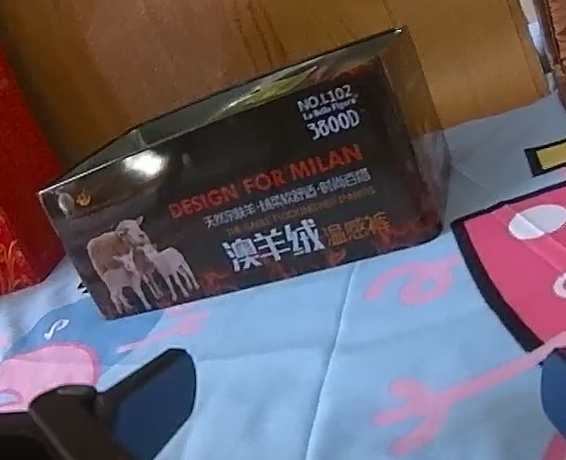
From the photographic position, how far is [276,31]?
1.489 feet

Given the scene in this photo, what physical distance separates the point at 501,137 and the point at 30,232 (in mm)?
373

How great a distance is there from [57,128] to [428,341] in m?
0.446

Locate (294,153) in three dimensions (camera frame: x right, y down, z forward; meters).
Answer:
(0.005, -0.033, 0.262)

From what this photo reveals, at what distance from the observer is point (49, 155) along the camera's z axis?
1.736 feet

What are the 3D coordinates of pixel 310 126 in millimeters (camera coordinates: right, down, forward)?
(11, -43, 255)

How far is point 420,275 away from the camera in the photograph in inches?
9.54

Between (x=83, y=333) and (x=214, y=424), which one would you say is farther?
(x=83, y=333)

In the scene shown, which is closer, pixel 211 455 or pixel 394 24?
pixel 211 455

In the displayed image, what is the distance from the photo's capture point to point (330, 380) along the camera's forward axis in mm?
209

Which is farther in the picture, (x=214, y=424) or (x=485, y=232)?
(x=485, y=232)

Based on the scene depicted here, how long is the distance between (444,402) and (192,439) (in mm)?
93

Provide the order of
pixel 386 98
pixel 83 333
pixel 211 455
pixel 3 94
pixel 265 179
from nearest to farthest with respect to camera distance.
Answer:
pixel 211 455 < pixel 386 98 < pixel 265 179 < pixel 83 333 < pixel 3 94

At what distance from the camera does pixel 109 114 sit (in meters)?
0.522

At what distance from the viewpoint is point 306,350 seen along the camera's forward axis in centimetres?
23.1

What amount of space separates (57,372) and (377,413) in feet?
0.634

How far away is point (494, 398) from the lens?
0.542ft

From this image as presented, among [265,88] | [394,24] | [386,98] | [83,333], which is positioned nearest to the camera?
[386,98]

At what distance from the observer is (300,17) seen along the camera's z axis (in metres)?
0.445

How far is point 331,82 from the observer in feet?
0.804

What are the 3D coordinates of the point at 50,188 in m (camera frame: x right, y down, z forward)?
(-0.125, -0.021, 0.313)

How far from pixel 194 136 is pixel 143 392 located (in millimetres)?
179

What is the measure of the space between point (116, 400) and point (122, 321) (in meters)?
0.235
